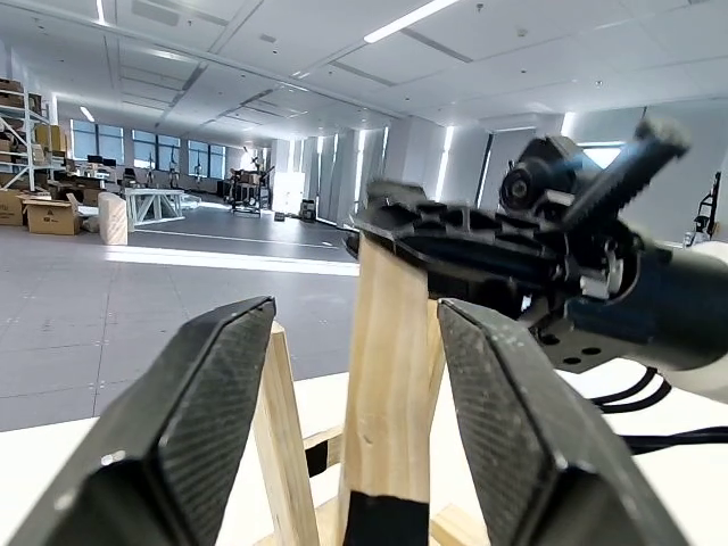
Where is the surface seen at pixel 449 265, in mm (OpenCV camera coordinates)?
(31, -9, 124)

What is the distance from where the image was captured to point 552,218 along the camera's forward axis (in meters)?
0.15

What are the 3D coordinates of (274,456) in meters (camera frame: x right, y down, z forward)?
(-0.054, 0.101, 0.210)

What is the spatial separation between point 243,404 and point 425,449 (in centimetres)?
5.9

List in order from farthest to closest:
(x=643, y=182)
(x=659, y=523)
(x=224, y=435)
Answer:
(x=643, y=182)
(x=224, y=435)
(x=659, y=523)

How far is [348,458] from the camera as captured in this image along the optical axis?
106 millimetres

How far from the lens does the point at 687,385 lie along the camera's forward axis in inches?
5.91

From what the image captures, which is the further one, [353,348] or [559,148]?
[559,148]

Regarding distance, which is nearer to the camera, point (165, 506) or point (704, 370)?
point (165, 506)

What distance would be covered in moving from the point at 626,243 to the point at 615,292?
0.064 ft

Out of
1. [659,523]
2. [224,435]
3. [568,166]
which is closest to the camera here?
[659,523]

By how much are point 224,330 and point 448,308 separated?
55mm

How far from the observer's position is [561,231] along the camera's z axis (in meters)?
0.14

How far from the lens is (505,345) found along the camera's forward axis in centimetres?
6.8

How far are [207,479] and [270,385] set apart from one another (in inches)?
5.31

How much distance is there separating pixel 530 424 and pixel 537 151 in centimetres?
16.5

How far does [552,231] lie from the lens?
135 millimetres

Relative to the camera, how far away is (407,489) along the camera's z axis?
0.334 feet

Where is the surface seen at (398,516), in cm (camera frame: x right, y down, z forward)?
(1.0, 6.5, 9.9)

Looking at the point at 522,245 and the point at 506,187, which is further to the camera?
the point at 506,187

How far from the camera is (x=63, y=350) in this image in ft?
5.94

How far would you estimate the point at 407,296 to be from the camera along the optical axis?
120 mm

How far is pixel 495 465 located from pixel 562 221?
11.2 cm
